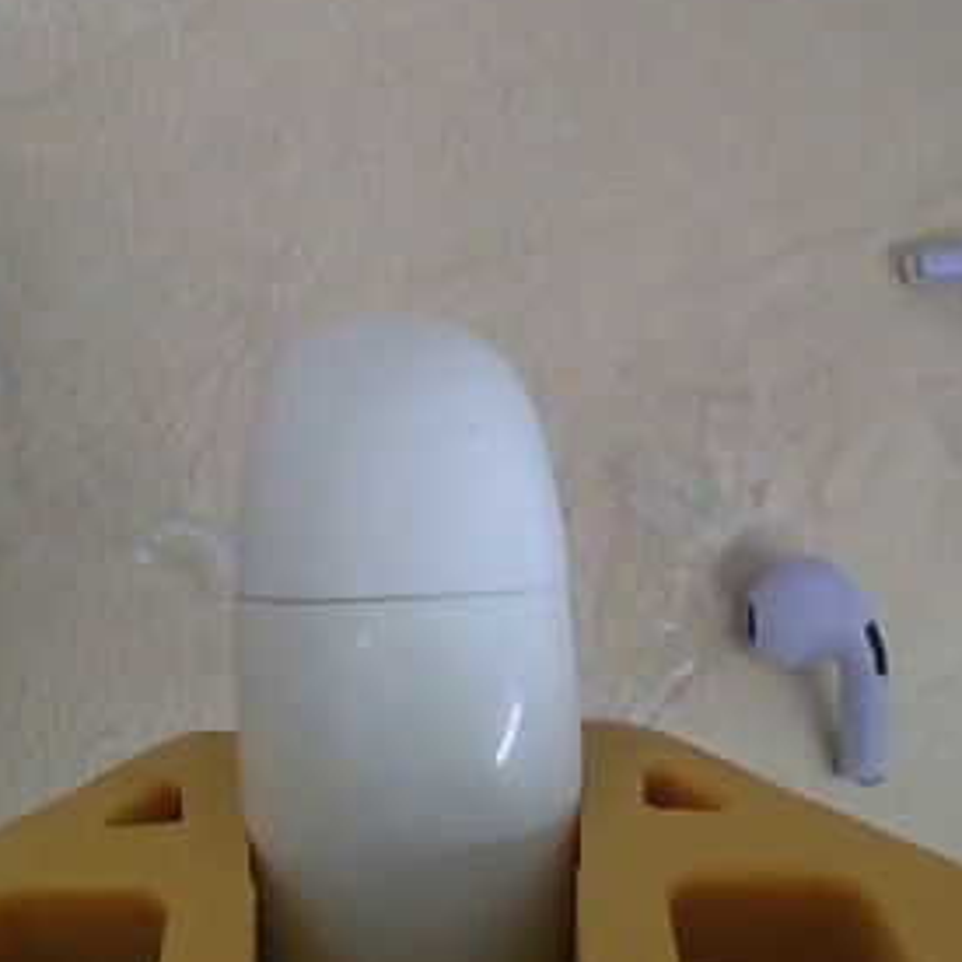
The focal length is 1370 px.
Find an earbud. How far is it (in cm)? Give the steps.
Position in the image: (806, 617)
Edge pixels: (771, 570), (886, 729)
Apparent size = √((886 - 771)² + (729 - 570)²) = 196 px
True size ≈ 2.7 cm
Depth = focal length × true size / apparent size = 1370 × 2.7 / 196 = 18.9 cm
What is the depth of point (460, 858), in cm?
7.0
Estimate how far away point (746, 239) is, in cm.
21.7
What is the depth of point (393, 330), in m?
0.086
